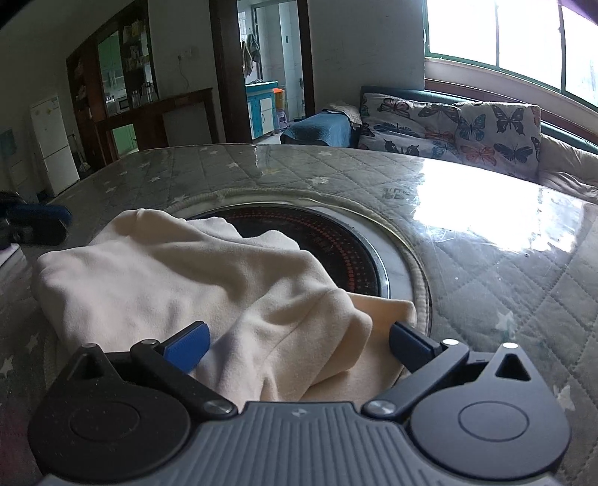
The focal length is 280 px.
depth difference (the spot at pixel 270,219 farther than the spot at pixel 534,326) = 0.141 meters
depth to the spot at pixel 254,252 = 0.193 meters
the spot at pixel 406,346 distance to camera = 0.117 meters
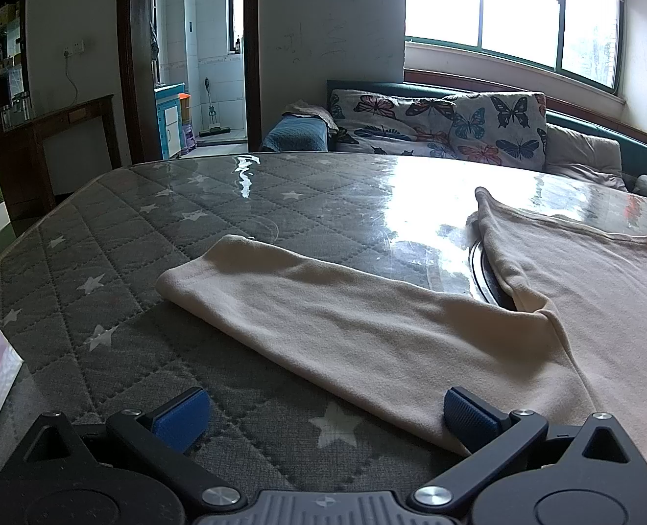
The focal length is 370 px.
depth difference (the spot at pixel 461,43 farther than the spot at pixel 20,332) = 2.057 meters
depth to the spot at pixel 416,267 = 0.253 meters
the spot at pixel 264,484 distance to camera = 0.118 meters
